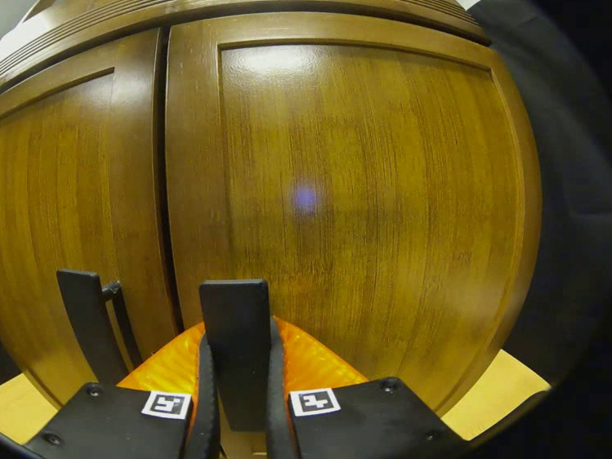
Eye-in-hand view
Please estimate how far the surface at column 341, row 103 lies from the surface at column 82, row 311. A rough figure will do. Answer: 172 mm
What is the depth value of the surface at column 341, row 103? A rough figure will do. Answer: 114 mm
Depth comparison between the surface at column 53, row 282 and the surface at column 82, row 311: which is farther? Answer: the surface at column 53, row 282
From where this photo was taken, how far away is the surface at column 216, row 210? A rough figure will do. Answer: 114 mm
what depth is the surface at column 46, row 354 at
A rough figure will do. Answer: 123 mm
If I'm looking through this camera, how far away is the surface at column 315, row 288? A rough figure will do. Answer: 131 mm
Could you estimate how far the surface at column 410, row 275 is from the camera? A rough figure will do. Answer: 136 mm
